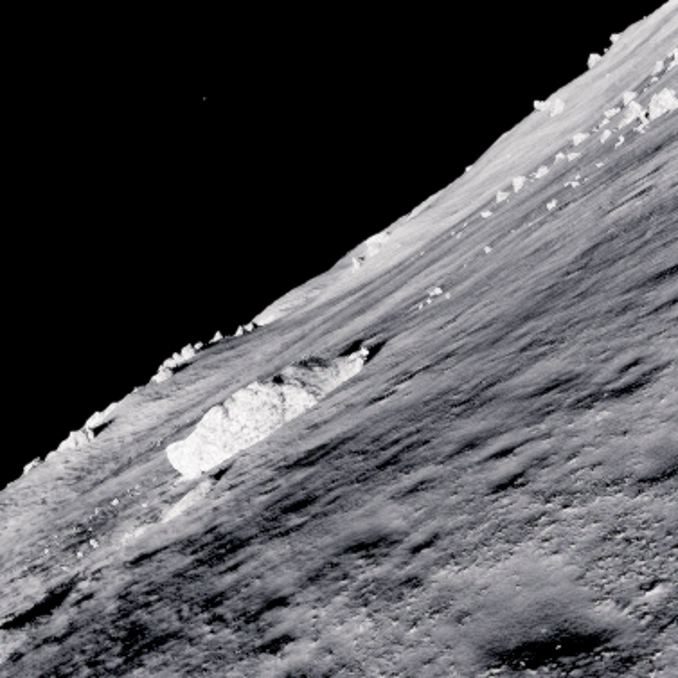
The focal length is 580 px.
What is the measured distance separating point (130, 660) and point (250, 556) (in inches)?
107

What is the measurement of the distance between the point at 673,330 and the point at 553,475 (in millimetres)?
3518

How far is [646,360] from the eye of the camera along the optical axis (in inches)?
327

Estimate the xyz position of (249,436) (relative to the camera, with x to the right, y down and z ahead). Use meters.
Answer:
(-3.68, 4.08, 23.24)

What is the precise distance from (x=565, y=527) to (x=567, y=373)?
14.9 feet

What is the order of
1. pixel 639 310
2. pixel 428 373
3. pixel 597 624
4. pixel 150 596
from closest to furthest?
pixel 597 624 < pixel 639 310 < pixel 150 596 < pixel 428 373

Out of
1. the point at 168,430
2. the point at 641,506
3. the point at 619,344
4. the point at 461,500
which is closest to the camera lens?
the point at 641,506

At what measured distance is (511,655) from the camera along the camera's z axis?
4.50 meters

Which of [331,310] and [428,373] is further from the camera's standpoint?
[331,310]

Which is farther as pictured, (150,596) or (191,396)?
(191,396)

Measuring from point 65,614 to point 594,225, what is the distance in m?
20.9

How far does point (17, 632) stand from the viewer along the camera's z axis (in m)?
16.1

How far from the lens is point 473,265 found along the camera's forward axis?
33.1 m

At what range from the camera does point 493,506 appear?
7.00 metres

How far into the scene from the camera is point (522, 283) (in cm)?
1958

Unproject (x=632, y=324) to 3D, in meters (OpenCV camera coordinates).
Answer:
(5.00, -0.19, 9.91)

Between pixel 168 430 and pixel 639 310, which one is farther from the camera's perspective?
pixel 168 430

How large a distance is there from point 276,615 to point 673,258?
10.1 m

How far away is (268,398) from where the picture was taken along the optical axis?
23.5 m

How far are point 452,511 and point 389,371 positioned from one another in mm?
13277

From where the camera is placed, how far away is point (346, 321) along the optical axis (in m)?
51.8

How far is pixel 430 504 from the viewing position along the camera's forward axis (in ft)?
26.7

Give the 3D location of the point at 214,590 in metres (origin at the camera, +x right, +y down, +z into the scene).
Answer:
(-2.31, 4.72, 10.24)
